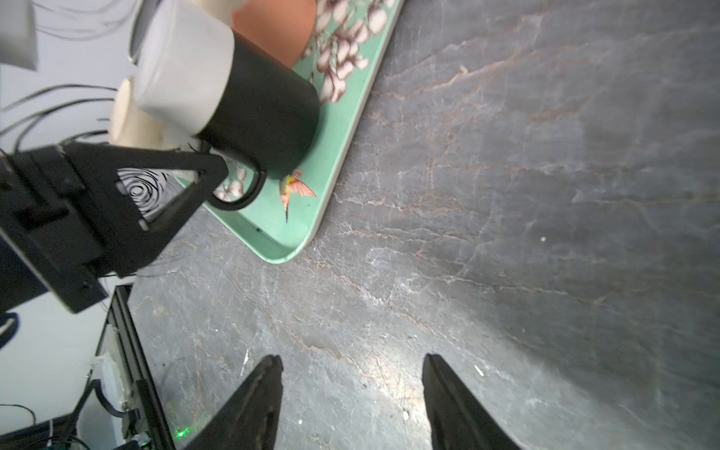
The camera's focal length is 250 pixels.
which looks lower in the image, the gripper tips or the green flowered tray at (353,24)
the gripper tips

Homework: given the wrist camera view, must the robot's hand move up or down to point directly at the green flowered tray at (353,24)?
up

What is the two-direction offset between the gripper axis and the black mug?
left 8.5 centimeters, up 8.9 centimeters

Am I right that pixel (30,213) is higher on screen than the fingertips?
yes

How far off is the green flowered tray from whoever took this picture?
approx. 21.1 centimeters

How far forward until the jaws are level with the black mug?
approx. 11.4 centimeters

